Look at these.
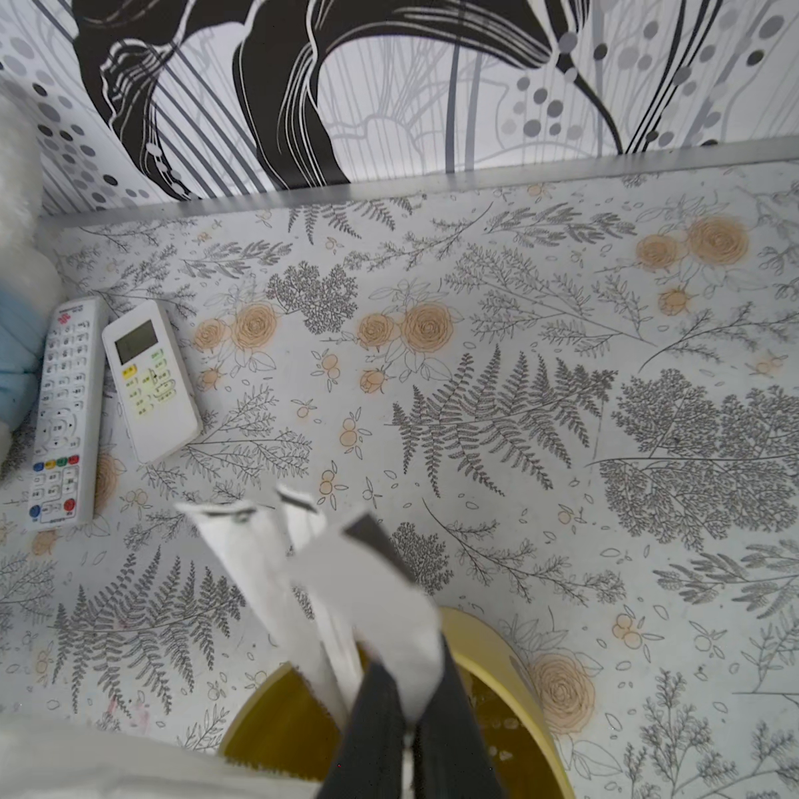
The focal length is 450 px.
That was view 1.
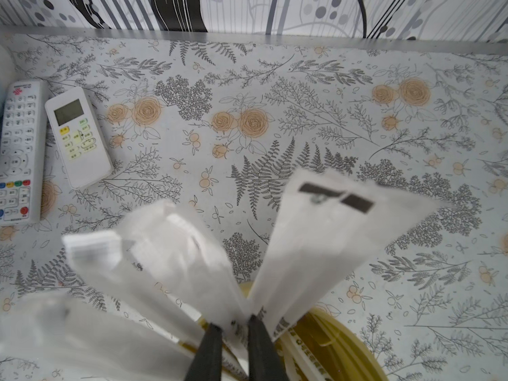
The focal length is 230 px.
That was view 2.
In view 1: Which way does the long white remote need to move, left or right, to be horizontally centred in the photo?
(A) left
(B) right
B
